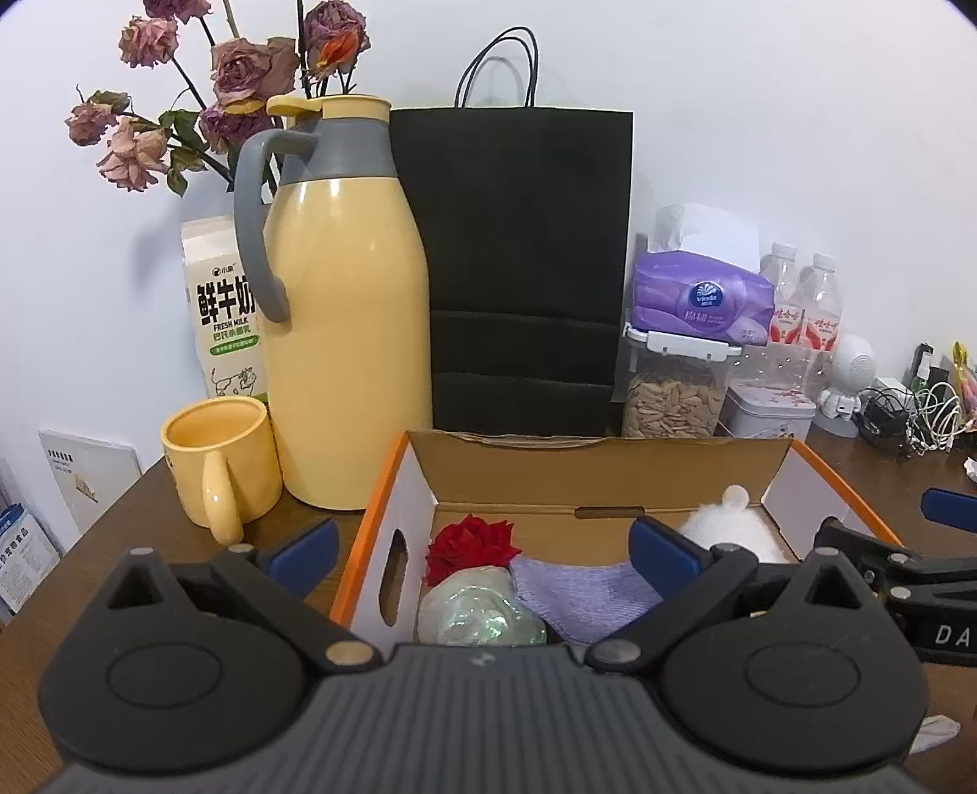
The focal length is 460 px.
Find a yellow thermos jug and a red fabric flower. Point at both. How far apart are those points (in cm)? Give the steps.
Yellow thermos jug: at (342, 317), depth ≈ 28.8 cm
Red fabric flower: at (470, 543), depth ≈ 27.1 cm
Difference across the image ≈ 16.6 cm
Depth difference = 28.8 - 27.1 = 1.7 cm
Total distance = sqrt(difference across the image^2 + depth difference^2) = sqrt(16.6^2 + 1.7^2) = 16.7 cm
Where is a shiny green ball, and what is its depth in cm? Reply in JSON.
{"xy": [482, 611], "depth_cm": 19.5}
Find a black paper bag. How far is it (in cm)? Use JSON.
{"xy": [525, 269], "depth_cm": 40.6}
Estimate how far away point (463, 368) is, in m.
0.450
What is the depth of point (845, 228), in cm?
43.1
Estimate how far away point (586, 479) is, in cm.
34.0
